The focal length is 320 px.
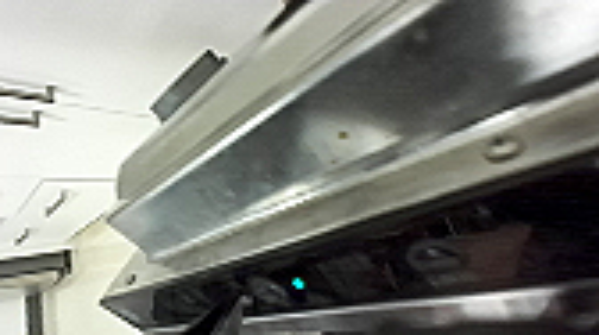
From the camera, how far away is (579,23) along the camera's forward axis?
8.2 centimetres

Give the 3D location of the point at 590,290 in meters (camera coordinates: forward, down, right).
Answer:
(0.086, 0.033, 0.078)

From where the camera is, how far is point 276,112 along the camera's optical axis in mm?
128

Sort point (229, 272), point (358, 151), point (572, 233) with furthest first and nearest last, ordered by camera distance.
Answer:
point (229, 272), point (358, 151), point (572, 233)

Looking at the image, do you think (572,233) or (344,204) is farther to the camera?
(344,204)

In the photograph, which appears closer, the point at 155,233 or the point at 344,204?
the point at 344,204

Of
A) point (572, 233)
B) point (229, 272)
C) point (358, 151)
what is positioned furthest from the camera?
point (229, 272)

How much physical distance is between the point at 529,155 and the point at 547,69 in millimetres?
24

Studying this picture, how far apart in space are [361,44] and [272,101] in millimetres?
41

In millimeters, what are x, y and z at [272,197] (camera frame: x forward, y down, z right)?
(146, 14, -12)

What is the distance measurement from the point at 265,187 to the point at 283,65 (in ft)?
0.17

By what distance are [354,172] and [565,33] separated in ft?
0.24

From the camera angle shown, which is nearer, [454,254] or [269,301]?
[454,254]

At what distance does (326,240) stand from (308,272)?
0.074ft

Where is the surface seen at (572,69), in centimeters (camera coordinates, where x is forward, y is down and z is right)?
(8.6, -2.6, 7.3)

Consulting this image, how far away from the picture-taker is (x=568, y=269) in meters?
0.09

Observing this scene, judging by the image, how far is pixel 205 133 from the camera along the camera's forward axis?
0.16 m

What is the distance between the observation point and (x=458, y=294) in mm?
105

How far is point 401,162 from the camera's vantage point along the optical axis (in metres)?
0.11

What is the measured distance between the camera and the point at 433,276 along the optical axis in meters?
0.11

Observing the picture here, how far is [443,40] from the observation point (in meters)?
0.10

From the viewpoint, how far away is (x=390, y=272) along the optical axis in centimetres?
11.8

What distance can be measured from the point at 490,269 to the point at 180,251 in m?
0.16
